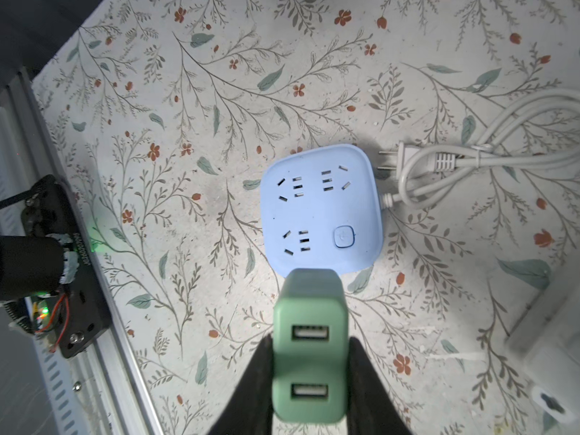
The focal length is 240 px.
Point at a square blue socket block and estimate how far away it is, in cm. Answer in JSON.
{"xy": [320, 201], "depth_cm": 19.7}
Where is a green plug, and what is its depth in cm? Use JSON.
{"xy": [310, 311], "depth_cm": 8.0}
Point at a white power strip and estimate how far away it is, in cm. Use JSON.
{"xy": [571, 337], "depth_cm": 14.7}
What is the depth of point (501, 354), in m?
0.18
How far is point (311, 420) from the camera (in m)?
0.08
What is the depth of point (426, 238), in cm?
20.1
